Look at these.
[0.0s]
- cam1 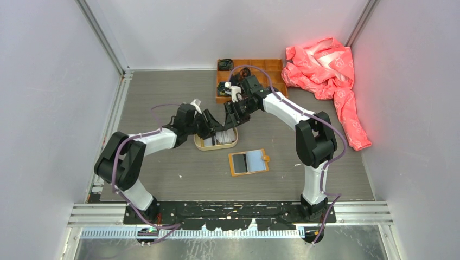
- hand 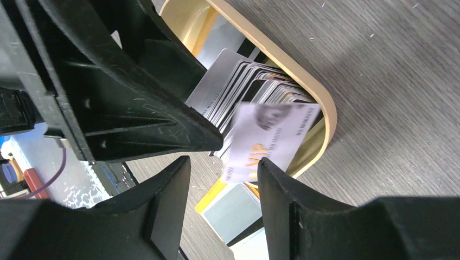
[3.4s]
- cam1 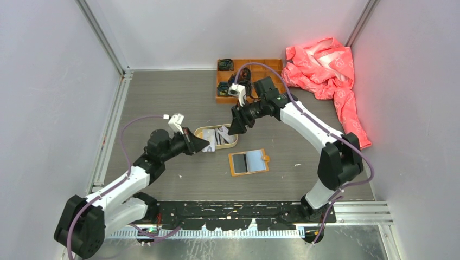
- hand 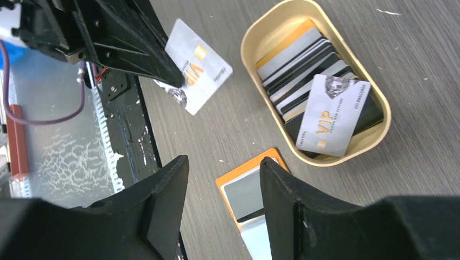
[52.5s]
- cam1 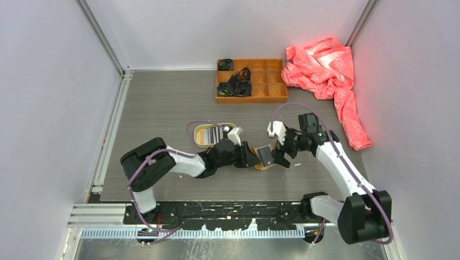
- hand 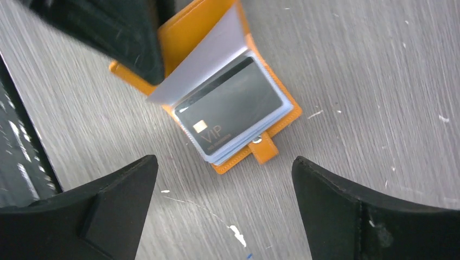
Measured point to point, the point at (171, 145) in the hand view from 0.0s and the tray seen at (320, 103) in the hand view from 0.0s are 10.1 cm apart.
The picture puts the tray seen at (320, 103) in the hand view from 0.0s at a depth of 15.4 cm.
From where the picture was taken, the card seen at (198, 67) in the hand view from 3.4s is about 18.8 cm away.
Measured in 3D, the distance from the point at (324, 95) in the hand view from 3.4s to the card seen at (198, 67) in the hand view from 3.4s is 13.2 cm.
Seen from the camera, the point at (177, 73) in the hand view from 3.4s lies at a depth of 19.9 cm.
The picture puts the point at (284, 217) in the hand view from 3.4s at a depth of 8.6 cm.
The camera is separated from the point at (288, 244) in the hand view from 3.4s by 8.1 cm.
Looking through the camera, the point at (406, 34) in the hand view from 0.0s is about 15.6 cm away.
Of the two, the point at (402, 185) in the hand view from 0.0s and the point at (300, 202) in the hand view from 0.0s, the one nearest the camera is the point at (300, 202) in the hand view from 0.0s.
